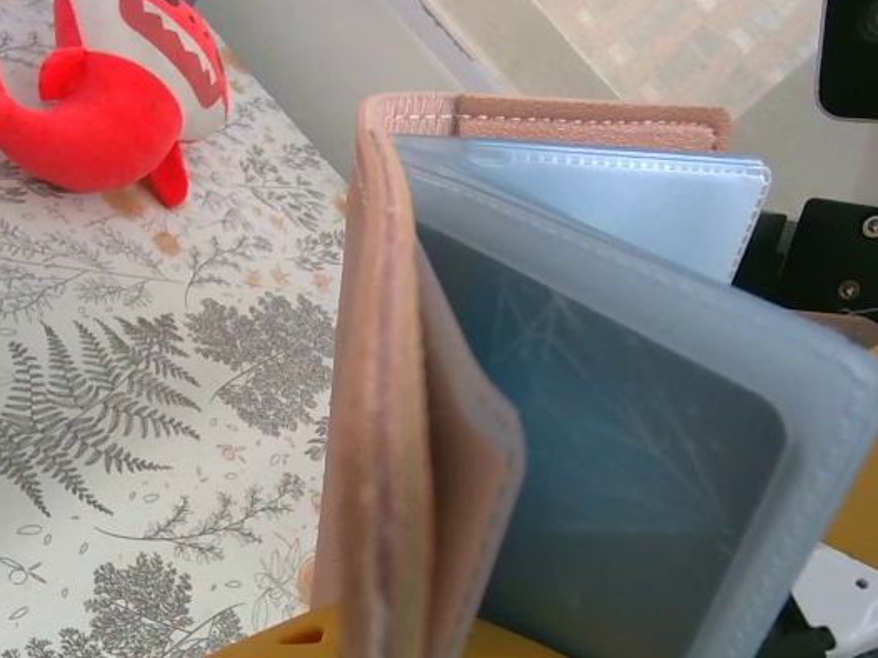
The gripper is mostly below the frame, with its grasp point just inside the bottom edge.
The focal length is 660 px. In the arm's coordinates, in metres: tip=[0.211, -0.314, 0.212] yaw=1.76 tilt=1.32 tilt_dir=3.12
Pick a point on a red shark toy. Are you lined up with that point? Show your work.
Red shark toy: pixel (132, 75)
Where the gripper would land if lowered vertically: (377, 636)
Error right in the image: about -0.085 m
Error up in the image: about 0.380 m
Image right, in the arm's axes = (cos(yaw), sin(yaw)) = (cos(1.76), sin(1.76)) = (-0.188, 0.982)
Image up, in the arm's axes = (-sin(yaw), cos(yaw)) = (-0.982, -0.188)
Move = error right * image right + error up * image up = -0.085 * (-0.188, 0.982) + 0.380 * (-0.982, -0.188) = (-0.357, -0.155) m
New position = tip + move = (0.211, -0.314) + (-0.357, -0.155) = (-0.146, -0.469) m
Distance to move = sqrt((-0.357)^2 + (-0.155)^2) = 0.389 m
Lined up (within 0.02 m)? 0.389 >= 0.02, so no
